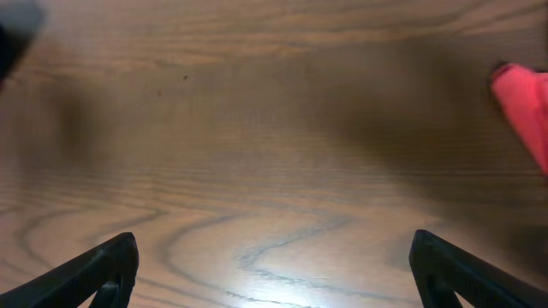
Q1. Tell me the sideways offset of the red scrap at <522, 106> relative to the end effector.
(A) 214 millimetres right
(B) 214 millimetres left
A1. A

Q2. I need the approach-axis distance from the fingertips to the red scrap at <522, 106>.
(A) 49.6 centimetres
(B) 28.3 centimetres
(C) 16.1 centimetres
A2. C

